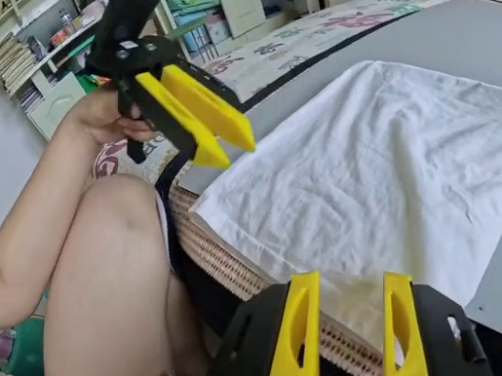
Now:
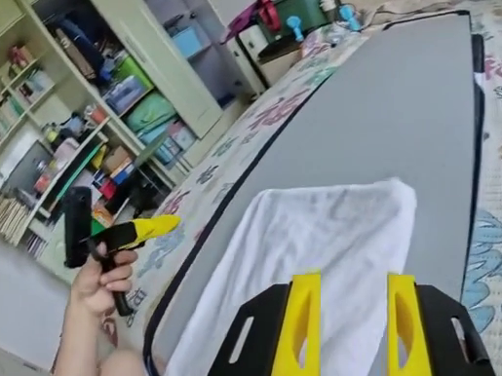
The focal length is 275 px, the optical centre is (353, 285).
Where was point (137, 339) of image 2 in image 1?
[149, 174]
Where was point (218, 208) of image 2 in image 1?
[288, 73]
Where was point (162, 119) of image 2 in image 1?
[203, 6]
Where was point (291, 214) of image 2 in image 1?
[412, 85]
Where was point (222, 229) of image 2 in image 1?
[300, 85]
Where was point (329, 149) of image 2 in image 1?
[434, 59]
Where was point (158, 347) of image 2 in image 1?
[183, 181]
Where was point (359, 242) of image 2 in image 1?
[495, 124]
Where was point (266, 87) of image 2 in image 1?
[324, 6]
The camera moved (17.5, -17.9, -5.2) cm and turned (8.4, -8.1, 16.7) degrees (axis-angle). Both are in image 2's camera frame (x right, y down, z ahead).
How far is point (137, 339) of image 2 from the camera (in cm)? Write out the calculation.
Match in image 1: (149, 174)
Lens distortion: too large to triangulate
Depth ≈ 58.6 cm
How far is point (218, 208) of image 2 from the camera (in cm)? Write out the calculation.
Match in image 1: (288, 73)
Lens distortion: too large to triangulate
Depth ≈ 71.3 cm
